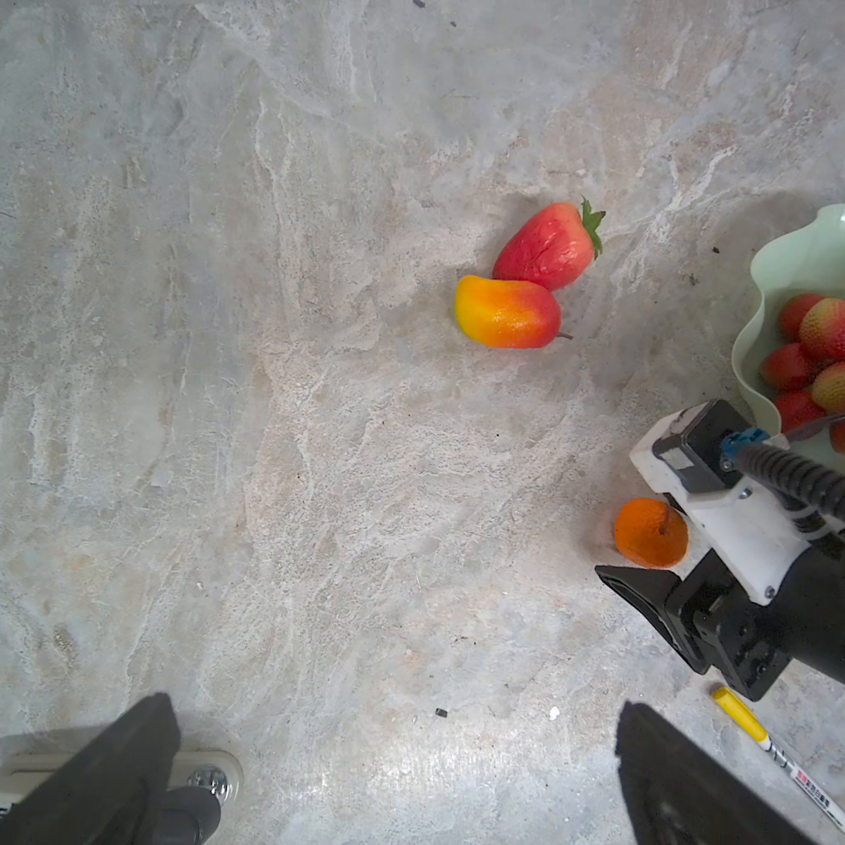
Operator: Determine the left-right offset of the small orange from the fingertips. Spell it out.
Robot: right by nineteen centimetres
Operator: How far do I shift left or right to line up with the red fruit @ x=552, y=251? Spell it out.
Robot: right by twelve centimetres
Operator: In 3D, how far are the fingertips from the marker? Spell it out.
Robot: forty-one centimetres
